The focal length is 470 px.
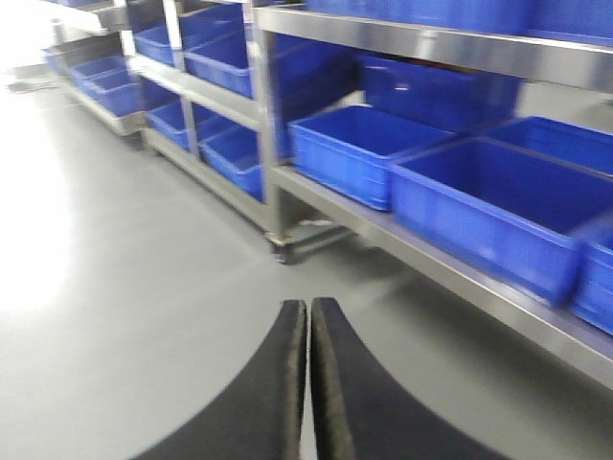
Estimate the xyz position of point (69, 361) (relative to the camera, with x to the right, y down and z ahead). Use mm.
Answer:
(-671, 421, 1360)

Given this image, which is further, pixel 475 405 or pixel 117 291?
pixel 117 291

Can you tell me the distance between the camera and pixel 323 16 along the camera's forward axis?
44.85 inches

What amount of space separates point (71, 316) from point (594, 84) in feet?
5.01

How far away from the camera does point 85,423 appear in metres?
1.18

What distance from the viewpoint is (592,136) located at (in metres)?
1.34

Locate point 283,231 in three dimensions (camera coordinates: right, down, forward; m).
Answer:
(-0.081, 0.065, 1.726)

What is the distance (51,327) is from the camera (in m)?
1.49

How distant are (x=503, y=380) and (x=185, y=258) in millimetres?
1158

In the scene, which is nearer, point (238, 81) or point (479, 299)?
point (479, 299)

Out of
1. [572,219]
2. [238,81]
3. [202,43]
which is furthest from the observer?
[202,43]

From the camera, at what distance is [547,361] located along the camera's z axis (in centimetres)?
131.3

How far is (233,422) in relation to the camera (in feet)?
0.22

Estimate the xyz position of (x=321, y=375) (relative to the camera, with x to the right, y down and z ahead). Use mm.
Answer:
(3, 32, 93)

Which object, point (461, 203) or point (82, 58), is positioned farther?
point (82, 58)

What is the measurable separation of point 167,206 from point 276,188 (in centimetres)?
78.3

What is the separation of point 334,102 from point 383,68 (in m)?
0.23

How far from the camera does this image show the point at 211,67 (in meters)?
1.77

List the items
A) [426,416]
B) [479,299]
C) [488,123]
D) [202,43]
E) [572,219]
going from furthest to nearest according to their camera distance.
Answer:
[202,43]
[488,123]
[572,219]
[479,299]
[426,416]

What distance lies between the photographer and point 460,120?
54.60 inches

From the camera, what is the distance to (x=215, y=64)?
67.09 inches

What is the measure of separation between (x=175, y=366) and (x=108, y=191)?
131.5cm

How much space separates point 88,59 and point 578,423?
3535 mm
